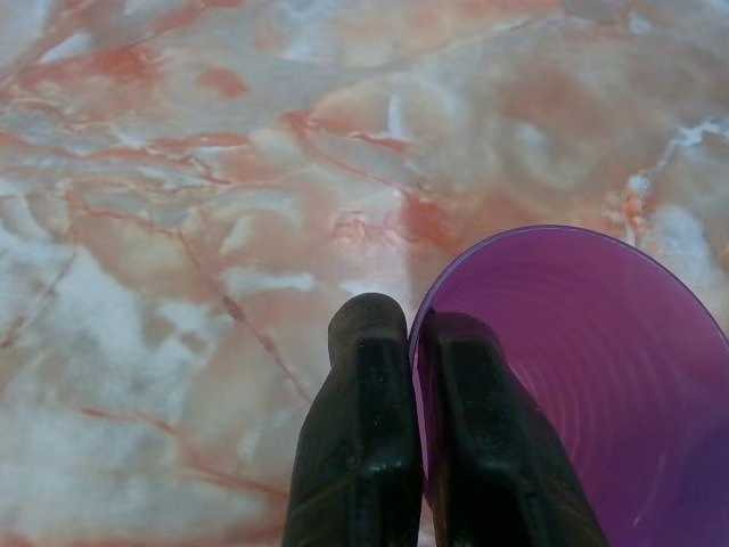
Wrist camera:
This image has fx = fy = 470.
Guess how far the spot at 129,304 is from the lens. 183 millimeters.
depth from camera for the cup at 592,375 129 millimeters.
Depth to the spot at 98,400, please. 166 millimeters.
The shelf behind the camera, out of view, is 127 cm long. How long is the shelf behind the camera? The shelf behind the camera is 127 cm long.
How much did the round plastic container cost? I can't tell from the photo.
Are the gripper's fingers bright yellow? No, they're black.
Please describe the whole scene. Two dark gripper fingers reach in from the bottom edge and close around the rim of a purple, see-through cup at the lower right. Behind them is a shiny marble-patterned surface in orange, white and grey.
